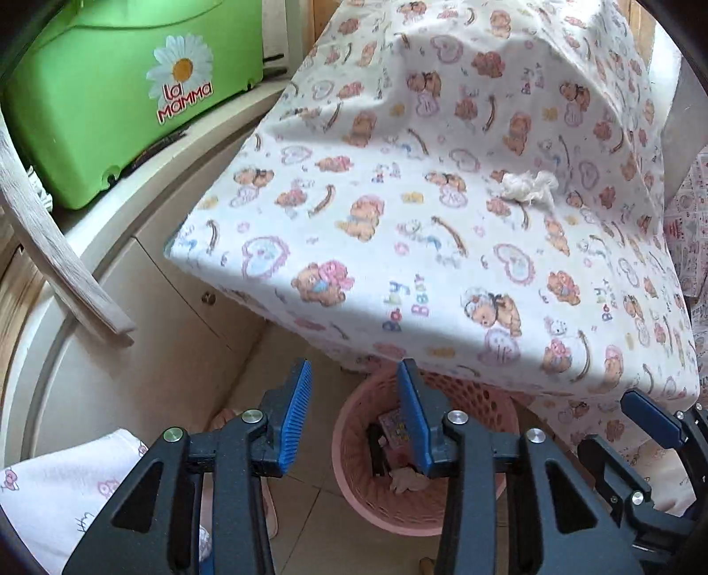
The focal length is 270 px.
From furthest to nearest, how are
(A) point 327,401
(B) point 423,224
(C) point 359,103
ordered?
(A) point 327,401
(C) point 359,103
(B) point 423,224

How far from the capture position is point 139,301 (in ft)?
0.766

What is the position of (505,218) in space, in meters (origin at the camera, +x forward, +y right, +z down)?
(0.186, 0.123, -0.062)

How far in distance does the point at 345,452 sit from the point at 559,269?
1.007 ft

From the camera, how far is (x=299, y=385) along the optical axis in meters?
0.094

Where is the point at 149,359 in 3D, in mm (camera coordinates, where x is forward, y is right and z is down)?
(261, -250, 79)

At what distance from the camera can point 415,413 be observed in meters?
0.080

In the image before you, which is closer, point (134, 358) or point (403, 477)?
point (134, 358)

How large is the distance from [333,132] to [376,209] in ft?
0.398

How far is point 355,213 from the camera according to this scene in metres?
0.182

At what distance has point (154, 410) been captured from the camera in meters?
0.276

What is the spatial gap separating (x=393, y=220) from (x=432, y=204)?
0.039m

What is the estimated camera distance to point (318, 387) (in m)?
0.521

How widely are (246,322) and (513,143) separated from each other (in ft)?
1.677

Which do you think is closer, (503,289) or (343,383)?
(503,289)

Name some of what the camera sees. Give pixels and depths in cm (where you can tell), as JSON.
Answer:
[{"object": "pink slipper", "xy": [221, 417]}, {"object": "cream cabinet", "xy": [177, 287], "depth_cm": 29.2}, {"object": "pink mesh basket", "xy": [354, 486]}, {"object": "crumpled white tissue", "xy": [528, 188], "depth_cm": 19.1}, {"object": "pale wooden slat", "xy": [58, 247]}, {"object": "teddy-bear print sheet", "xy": [398, 200], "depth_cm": 19.2}]

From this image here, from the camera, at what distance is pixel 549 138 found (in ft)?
0.616

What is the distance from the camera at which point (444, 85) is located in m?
0.199
